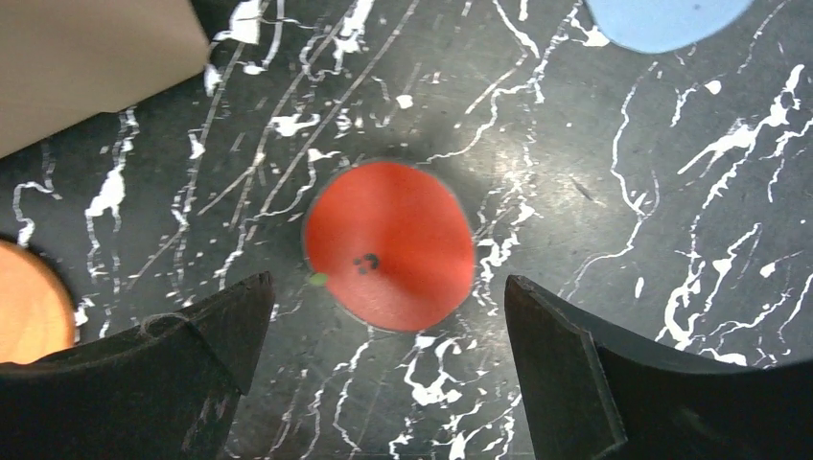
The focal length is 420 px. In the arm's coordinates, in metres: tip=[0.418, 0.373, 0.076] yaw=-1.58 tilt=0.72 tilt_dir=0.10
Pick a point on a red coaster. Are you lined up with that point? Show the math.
Red coaster: at (387, 234)
Spot straight below the gripper: (399, 253)
Error right in the image ≈ -0.005 m
Error up in the image ≈ 0.009 m
Image right, in the arm's axes = (cos(yaw), sin(yaw)) = (cos(-1.58), sin(-1.58)) = (-0.009, -1.000)
Image up, in the arm's axes = (-sin(yaw), cos(yaw)) = (1.000, -0.009)
Move = error right × image right + error up × image up = -0.005 × (-0.009, -1.000) + 0.009 × (1.000, -0.009) = (0.009, 0.005) m
New position = tip + move = (0.418, 0.373) + (0.009, 0.005) = (0.427, 0.378) m
Distance to move = √(0.009² + 0.005²) = 0.010 m
Lined up (within 0.02 m)? 0.010 < 0.02, so yes
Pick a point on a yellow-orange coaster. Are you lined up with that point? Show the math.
Yellow-orange coaster: at (37, 325)
Spot straight below the gripper: (399, 253)
Error right in the image ≈ -0.191 m
Error up in the image ≈ -0.041 m
Image right, in the arm's axes = (cos(yaw), sin(yaw)) = (cos(-1.58), sin(-1.58)) = (-0.009, -1.000)
Image up, in the arm's axes = (-sin(yaw), cos(yaw)) = (1.000, -0.009)
Move = error right × image right + error up × image up = -0.191 × (-0.009, -1.000) + (-0.041) × (1.000, -0.009) = (-0.039, 0.191) m
New position = tip + move = (0.418, 0.373) + (-0.039, 0.191) = (0.379, 0.564) m
Distance to move = √((-0.039)² + 0.191²) = 0.195 m
Lined up (within 0.02 m)? 0.195 ≥ 0.02, so no
